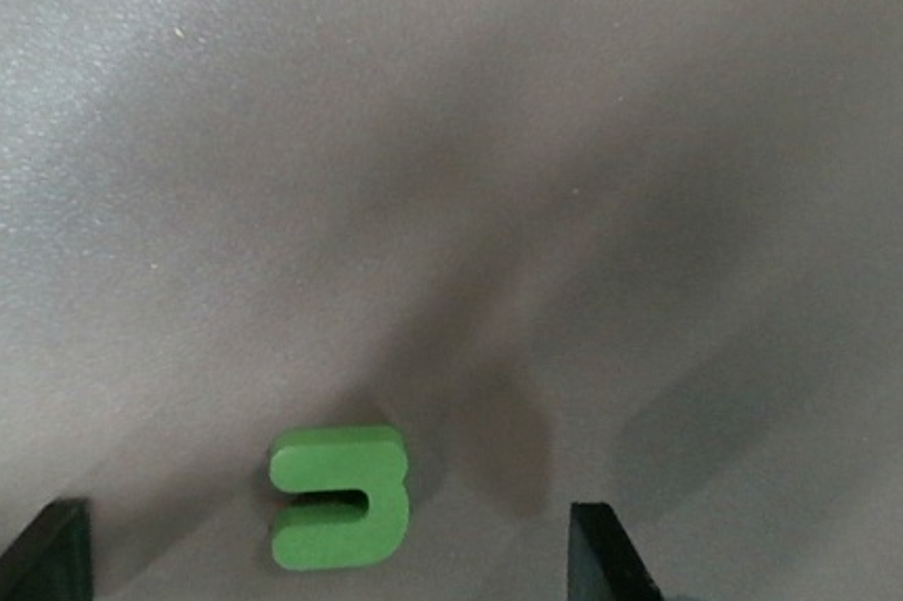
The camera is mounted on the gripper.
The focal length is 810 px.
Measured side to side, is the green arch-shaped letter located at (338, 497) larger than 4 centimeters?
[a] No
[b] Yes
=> a
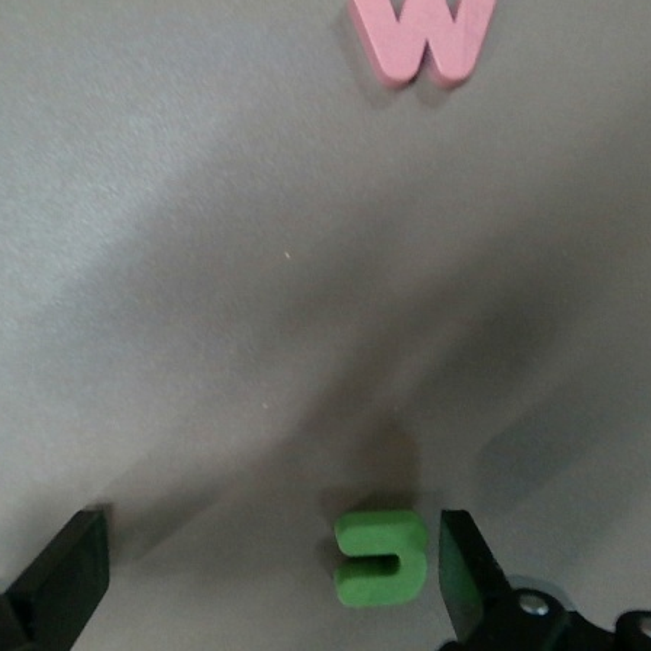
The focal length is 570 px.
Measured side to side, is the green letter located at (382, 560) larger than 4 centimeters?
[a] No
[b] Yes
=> a
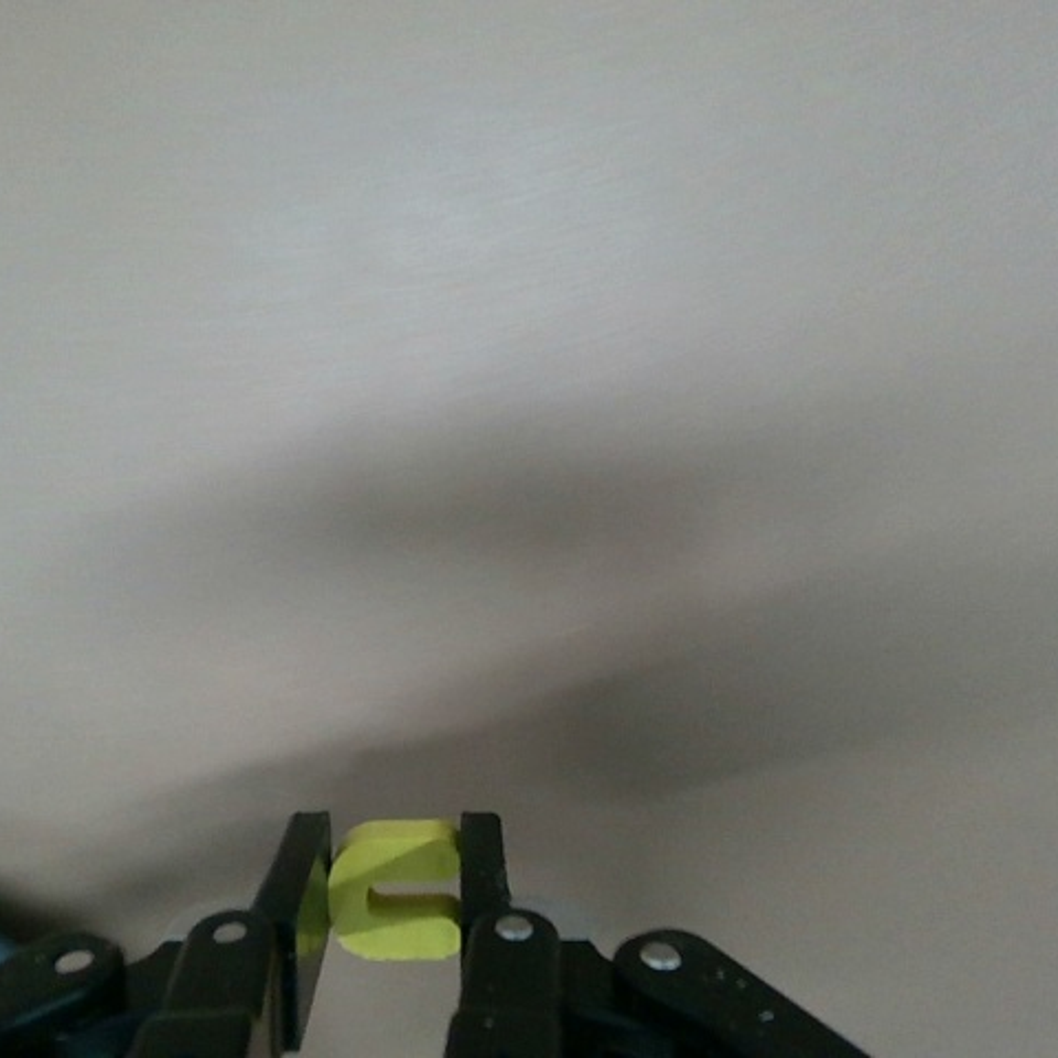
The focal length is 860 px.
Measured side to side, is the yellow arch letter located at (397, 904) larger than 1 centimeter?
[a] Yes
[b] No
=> a
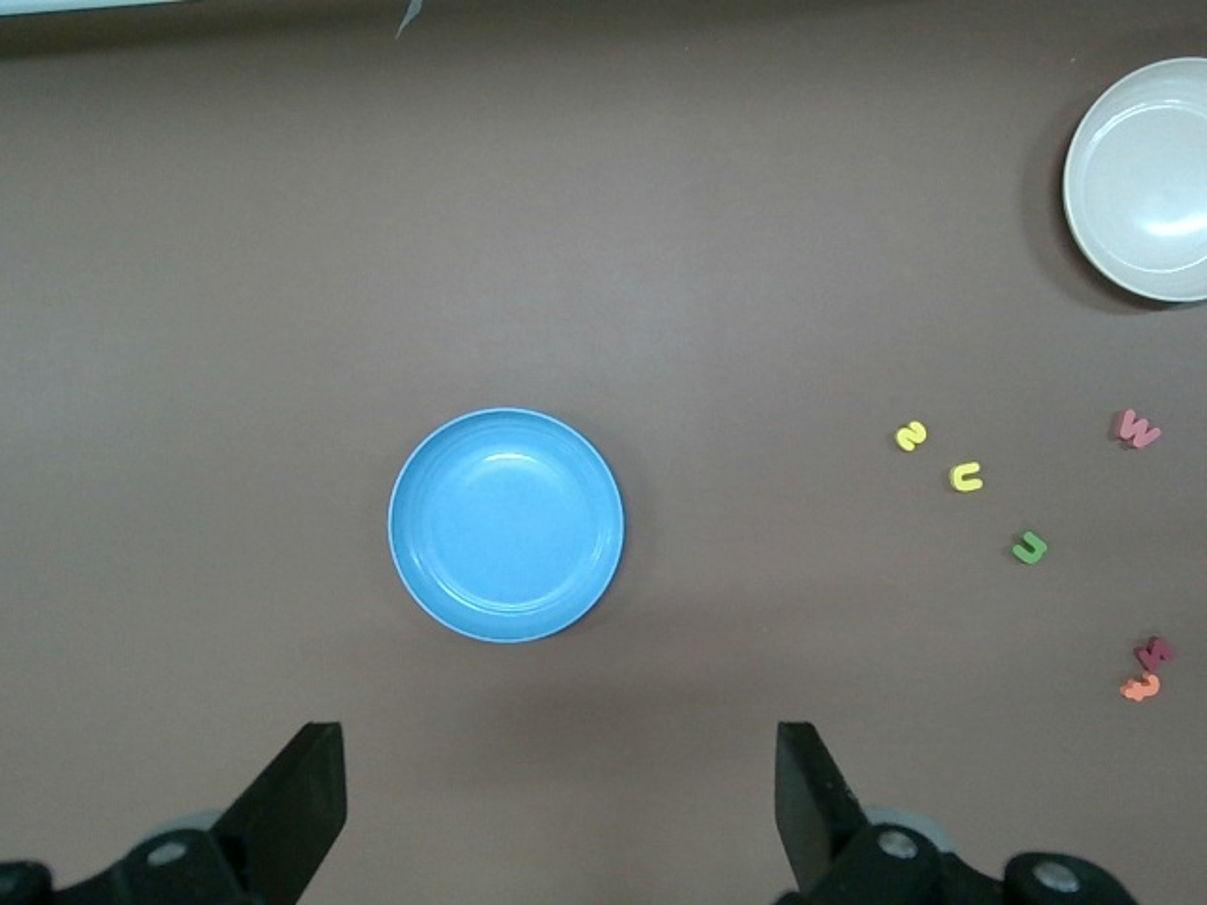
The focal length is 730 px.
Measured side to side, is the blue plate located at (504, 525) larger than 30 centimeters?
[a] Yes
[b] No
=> b
